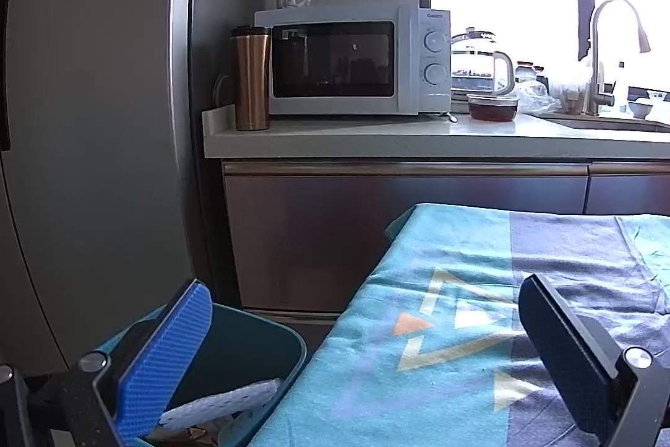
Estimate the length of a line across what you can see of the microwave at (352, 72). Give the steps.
Real span ≈ 24.3 cm
Endpoints: (352, 5), (352, 114)
Span in the image = 114 - 5 = 109 px
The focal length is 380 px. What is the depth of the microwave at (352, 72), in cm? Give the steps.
Depth = focal length · real span / span in the image = 380 · 24.3 / 109 = 84.7 cm
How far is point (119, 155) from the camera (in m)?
0.568
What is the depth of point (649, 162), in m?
0.673
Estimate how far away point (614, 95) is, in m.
1.170
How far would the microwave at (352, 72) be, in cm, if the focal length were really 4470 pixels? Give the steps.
Depth = focal length · real span / span in the image = 4470 · 24.3 / 109 = 996.5 cm
